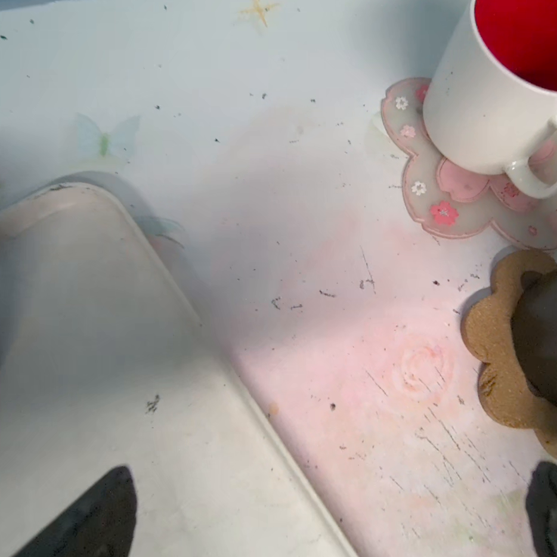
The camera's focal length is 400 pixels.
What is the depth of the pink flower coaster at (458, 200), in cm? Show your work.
True size ≈ 13.7 cm
Edges: (382, 119), (546, 250)
Size in the image = √((546 - 382)² + (250 - 119)²) = 210 px
Distance from the camera = focal length · true size / size in the image = 400 · 13.7 / 210 = 26.1 cm
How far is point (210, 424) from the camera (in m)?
0.21
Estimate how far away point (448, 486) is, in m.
0.21
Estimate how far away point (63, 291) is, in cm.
21.9
